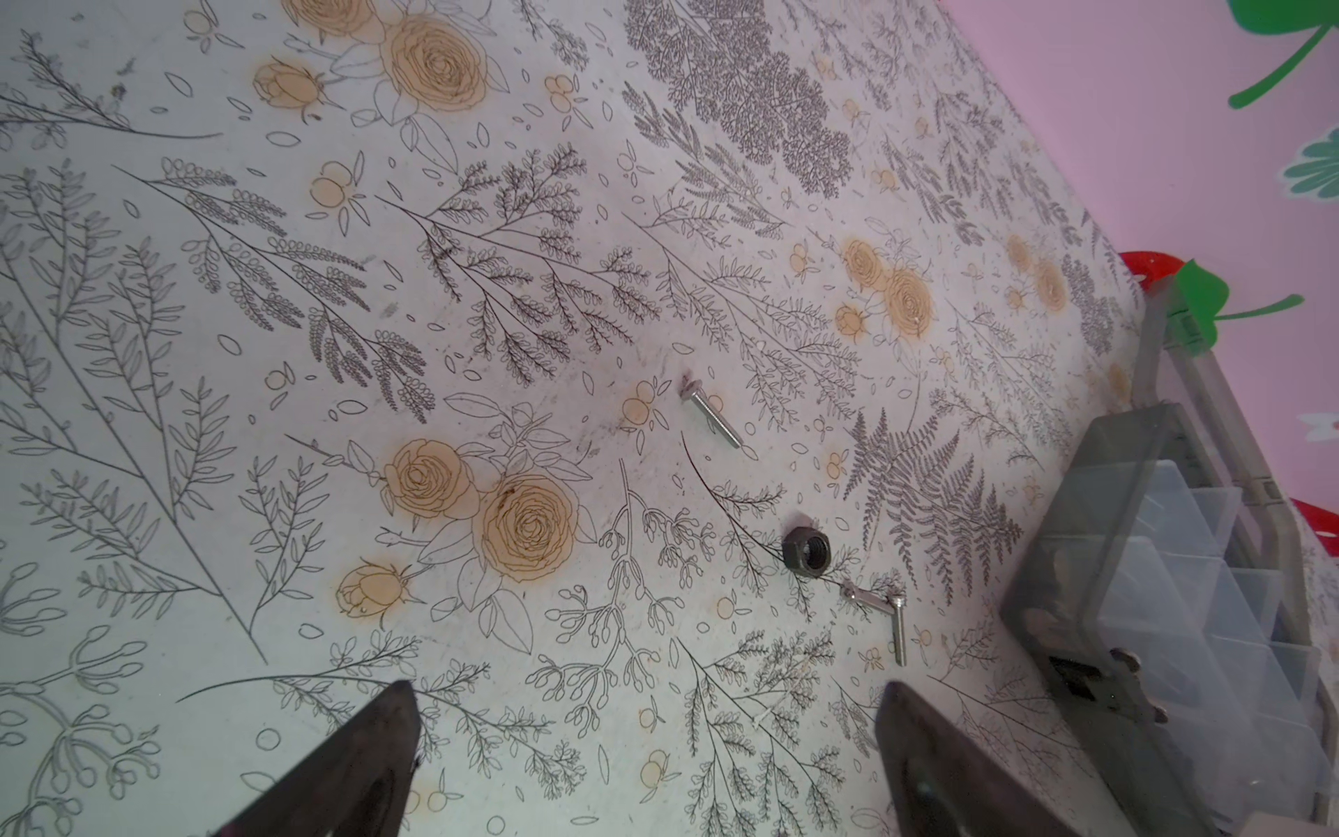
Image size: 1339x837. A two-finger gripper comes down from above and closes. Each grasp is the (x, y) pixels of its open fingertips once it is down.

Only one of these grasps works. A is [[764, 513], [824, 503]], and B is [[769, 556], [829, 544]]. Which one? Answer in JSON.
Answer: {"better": "B", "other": "misses"}

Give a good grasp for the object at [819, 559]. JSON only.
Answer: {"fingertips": [[799, 601], [802, 503]]}

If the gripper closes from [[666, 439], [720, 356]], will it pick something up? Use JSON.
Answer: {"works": true}

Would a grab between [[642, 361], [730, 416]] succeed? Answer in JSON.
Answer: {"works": false, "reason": "slips"}

